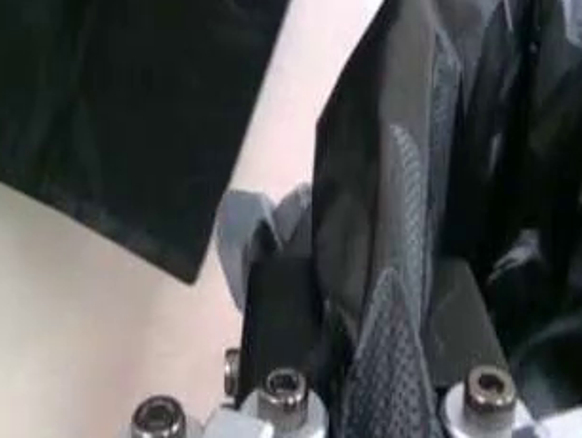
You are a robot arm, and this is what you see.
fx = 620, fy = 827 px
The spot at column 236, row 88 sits twenty-nine centimetres from the camera.
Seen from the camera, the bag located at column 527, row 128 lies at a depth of fourteen centimetres.
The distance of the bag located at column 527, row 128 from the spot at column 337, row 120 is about five centimetres.
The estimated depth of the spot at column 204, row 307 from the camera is forty-one centimetres.
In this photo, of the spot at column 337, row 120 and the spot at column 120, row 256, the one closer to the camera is the spot at column 337, row 120.
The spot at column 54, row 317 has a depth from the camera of thirty-six centimetres.
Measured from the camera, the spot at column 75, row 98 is twenty-six centimetres away.
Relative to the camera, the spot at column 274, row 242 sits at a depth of fourteen centimetres.
